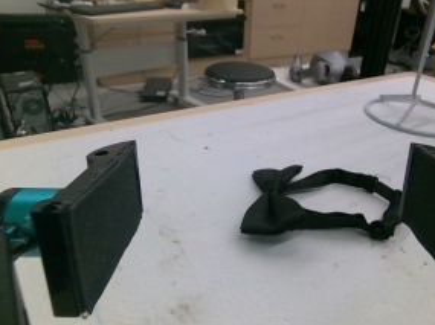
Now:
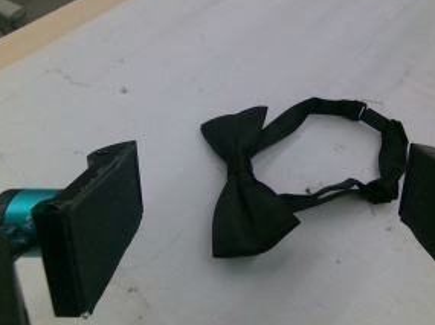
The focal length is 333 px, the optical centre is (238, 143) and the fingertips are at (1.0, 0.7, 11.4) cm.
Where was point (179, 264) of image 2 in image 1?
[213, 237]
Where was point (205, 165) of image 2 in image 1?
[249, 193]
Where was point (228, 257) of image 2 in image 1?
[251, 233]
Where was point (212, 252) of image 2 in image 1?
[240, 230]
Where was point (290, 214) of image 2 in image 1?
[302, 212]
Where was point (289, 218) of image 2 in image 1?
[301, 214]
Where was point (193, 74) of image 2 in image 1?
[255, 148]
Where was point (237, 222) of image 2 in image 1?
[262, 213]
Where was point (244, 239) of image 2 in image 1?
[265, 222]
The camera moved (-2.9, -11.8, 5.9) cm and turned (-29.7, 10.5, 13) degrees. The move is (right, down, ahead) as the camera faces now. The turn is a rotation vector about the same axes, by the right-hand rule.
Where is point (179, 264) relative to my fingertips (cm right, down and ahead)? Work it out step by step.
Same point in image 1: (213, 237)
Lens distortion: small
Corrected for the turn = (213, 237) rotated by (29.7, -10.5, -13) degrees = (152, 72)
Disparity in y = 72 - 264 = -192 px
Pixels from centre = 72 - 143 = -71 px
Depth = (focal length * move down - pixels from centre * move ahead) / disparity = (333 * (-11.8) - (-71) * 5.9) / (-192) = (-3929.4 - (-418.9)) / (-192) = -3510.5 / (-192) = 18.3 cm
Right of the camera = (x - centre x) * depth / focal length = (179 - 238) * 18.3 / 333 = -3.2 cm
Down from the camera = (y - centre y) * depth / focal length = (264 - 143) * 18.3 / 333 = 6.6 cm
Offset = (right, down, depth) - fingertips = (-3.2, 6.6, 18.3) - (1.0, 0.7, 11.4) = (-4.2, 5.9, 6.9) cm
If I closed now, would that point be between the fingertips? no
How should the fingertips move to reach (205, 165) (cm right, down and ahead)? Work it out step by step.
Same point in image 1: (249, 193)
Lens distortion: small
Corrected for the turn = (249, 193) rotated by (29.7, -10.5, -13) degrees = (176, 18)
Disparity in y = 18 - 165 = -147 px
Pixels from centre = 18 - 143 = -125 px
Depth = (focal length * move down - pixels from centre * move ahead) / disparity = (333 * (-11.8) - (-125) * 5.9) / (-147) = (-3929.4 - (-737.5)) / (-147) = -3191.9 / (-147) = 21.7 cm
Right of the camera = (x - centre x) * depth / focal length = (205 - 238) * 21.7 / 333 = -2.2 cm
Down from the camera = (y - centre y) * depth / focal length = (165 - 143) * 21.7 / 333 = 1.4 cm
Offset = (right, down, depth) - fingertips = (-2.2, 1.4, 21.7) - (1.0, 0.7, 11.4) = (-3.2, 0.7, 10.3) cm
If I closed now, would that point be between the fingertips? no
